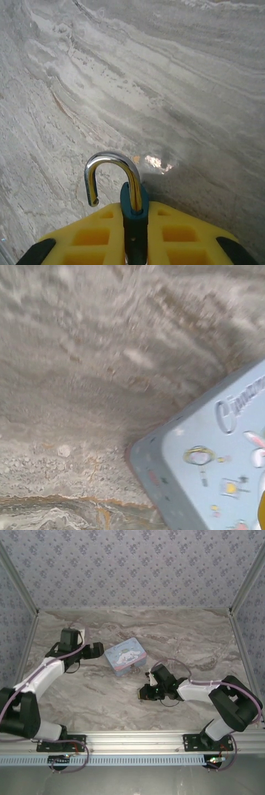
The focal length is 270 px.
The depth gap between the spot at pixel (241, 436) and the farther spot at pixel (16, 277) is 0.053 meters.
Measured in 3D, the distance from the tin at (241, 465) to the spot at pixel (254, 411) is 0.043 meters.
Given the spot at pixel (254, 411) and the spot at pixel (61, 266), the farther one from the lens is the spot at pixel (61, 266).
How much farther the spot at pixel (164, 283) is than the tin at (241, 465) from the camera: 0.123 meters.
